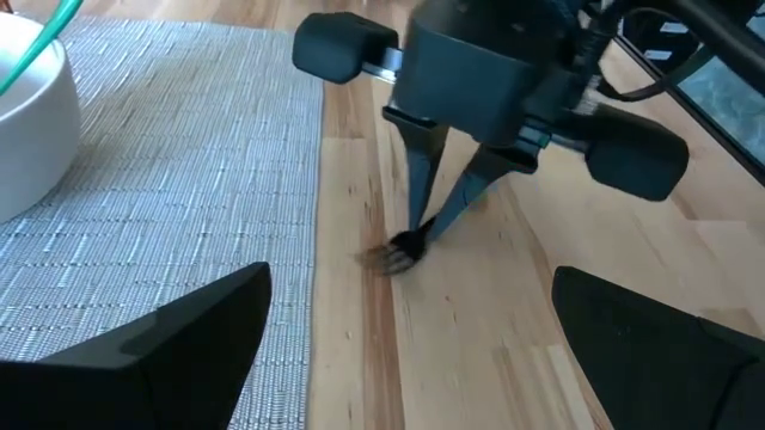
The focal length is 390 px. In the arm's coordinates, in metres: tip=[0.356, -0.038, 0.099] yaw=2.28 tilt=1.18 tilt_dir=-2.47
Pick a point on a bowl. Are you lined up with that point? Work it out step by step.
Bowl: at (38, 103)
Where the gripper would land if lowered vertically: (388, 413)
Offset right in the image ≈ -0.172 m
Offset up in the image ≈ 0.100 m
Image right, in the arm's axes = (cos(yaw), sin(yaw)) = (cos(2.28), sin(2.28)) = (-0.651, 0.759)
Image up, in the arm's axes = (-sin(yaw), cos(yaw)) = (-0.759, -0.651)
Move = offset right × image right + offset up × image up = -0.172 × (-0.651, 0.759) + 0.100 × (-0.759, -0.651) = (0.036, -0.196) m
Goal = tip + move = (0.356, -0.038) + (0.036, -0.196) = (0.392, -0.234) m
Length of the move = √(0.036² + (-0.196)²) = 0.199 m
Lined up (within 0.02 m)? 0.199 ≥ 0.02, so no
